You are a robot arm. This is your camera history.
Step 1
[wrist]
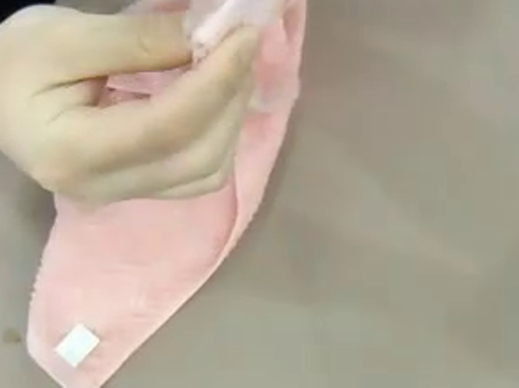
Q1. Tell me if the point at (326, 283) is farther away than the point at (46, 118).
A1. Yep.

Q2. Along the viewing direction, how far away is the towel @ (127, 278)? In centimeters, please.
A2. 61.7

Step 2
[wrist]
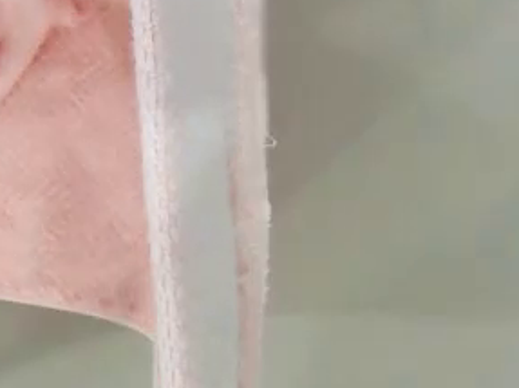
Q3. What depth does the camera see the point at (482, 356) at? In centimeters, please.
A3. 48.4

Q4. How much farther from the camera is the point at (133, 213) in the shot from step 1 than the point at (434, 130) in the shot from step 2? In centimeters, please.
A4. 15.2

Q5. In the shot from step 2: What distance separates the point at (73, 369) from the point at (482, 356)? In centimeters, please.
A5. 33.5

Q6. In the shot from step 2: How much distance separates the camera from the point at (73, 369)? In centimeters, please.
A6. 52.0

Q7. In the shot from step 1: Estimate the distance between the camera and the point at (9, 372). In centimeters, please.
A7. 60.2

